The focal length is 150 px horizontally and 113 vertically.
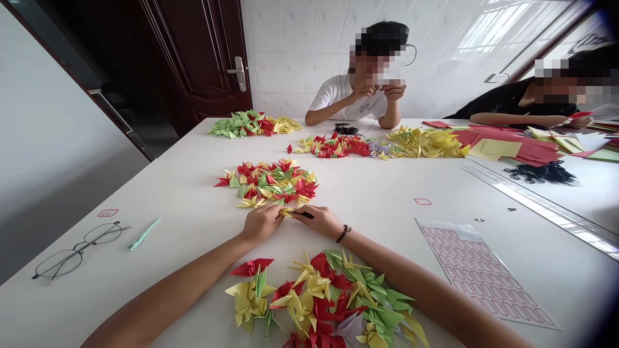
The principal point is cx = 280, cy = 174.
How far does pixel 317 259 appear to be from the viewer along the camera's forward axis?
28.2 centimetres

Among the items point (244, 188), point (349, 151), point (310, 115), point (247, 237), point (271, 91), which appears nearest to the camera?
point (247, 237)

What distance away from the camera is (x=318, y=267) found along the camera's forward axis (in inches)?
10.66

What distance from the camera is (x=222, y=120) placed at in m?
0.929

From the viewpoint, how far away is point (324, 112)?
0.814 meters

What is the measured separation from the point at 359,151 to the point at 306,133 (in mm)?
297

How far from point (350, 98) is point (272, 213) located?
0.743 meters

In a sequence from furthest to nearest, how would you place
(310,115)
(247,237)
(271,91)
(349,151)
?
(271,91)
(310,115)
(349,151)
(247,237)

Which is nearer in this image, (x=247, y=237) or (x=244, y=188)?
(x=247, y=237)

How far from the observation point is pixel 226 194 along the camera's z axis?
0.435 meters

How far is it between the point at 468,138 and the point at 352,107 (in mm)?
594

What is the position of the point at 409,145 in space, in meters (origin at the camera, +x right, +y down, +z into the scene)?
(0.565, -0.168, 0.671)

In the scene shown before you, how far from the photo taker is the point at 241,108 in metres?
1.743

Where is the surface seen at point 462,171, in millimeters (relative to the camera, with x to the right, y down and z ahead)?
(711, -19, 596)

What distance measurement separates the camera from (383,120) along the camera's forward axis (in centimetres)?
84.1

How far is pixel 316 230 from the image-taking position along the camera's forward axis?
32.1cm

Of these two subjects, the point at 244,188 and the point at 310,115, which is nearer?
the point at 244,188

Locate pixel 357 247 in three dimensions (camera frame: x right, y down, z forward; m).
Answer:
(0.143, 0.178, 0.282)

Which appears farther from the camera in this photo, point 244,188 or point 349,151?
point 349,151

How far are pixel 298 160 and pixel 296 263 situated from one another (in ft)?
1.381

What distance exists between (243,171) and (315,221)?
11.99 inches

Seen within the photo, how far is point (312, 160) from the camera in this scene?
59.1 centimetres

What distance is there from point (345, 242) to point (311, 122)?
2.698 feet
